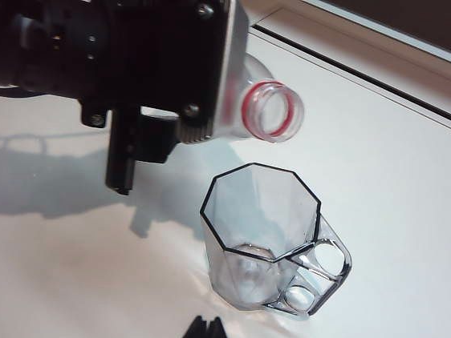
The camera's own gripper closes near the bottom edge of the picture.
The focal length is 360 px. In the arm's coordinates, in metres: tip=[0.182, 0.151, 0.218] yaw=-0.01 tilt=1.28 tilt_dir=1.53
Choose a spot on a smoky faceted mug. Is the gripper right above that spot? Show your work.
Smoky faceted mug: pixel (270, 270)
Going straight down, the gripper lands: below the picture
Offset right in the picture ≈ 0.037 m
Offset up in the picture ≈ 0.085 m
Picture right, in the arm's axes = (cos(yaw), sin(yaw)) = (cos(-0.01), sin(-0.01)) = (1.000, -0.010)
Picture up, in the arm's axes = (-sin(yaw), cos(yaw)) = (0.010, 1.000)
Move = offset right × picture right + offset up × picture up = 0.037 × (1.000, -0.010) + 0.085 × (0.010, 1.000) = (0.038, 0.085) m
New position = tip + move = (0.182, 0.151) + (0.038, 0.085) = (0.220, 0.236) m
Length of the move = √(0.038² + 0.085²) = 0.093 m
Lined up (within 0.02 m)? 0.093 ≥ 0.02, so no
